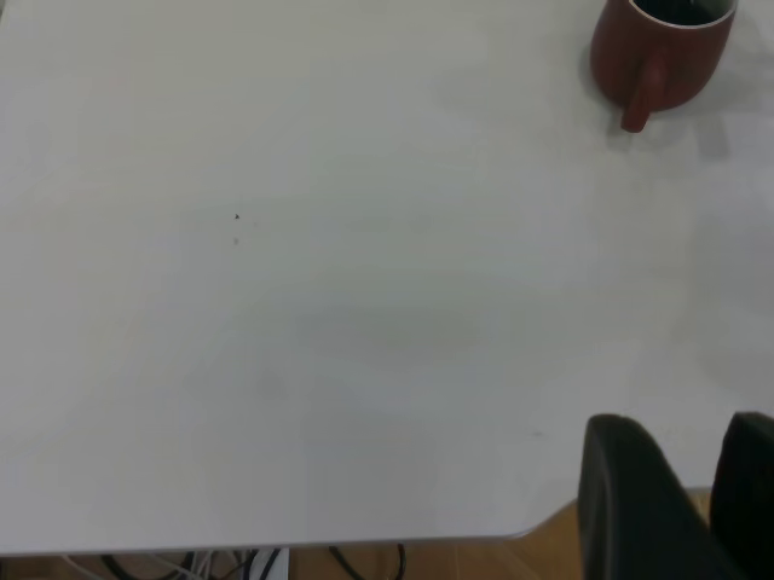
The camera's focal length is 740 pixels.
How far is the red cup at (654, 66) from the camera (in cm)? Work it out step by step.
True span ≈ 9.1 cm
Edge pixels: (590, 66), (716, 66)
Apparent span = 716 - 590 = 126 px
Distance = focal length × true span / apparent span = 740 × 9.1 / 126 = 53.4 cm
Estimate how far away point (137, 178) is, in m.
0.56
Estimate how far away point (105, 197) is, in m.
0.56
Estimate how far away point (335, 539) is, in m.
0.45
